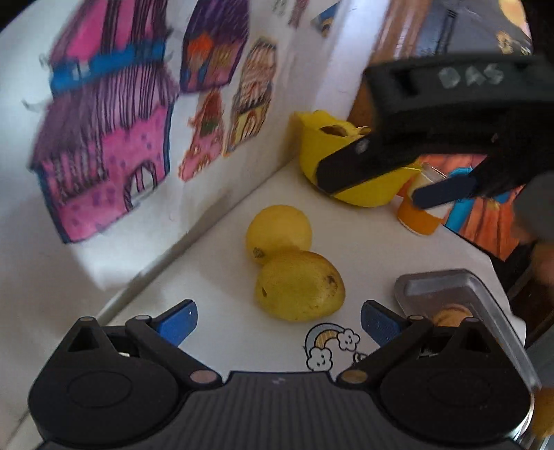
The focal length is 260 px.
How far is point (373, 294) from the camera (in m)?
0.23
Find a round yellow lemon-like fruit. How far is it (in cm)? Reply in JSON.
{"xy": [279, 233], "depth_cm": 19.2}
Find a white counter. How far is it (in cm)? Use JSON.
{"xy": [215, 277], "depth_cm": 19.1}
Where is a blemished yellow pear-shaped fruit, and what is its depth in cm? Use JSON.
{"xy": [300, 286], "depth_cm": 15.7}
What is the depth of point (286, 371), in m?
0.15
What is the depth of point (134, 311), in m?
0.14
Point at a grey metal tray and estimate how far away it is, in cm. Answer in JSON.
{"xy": [485, 294], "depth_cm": 27.0}
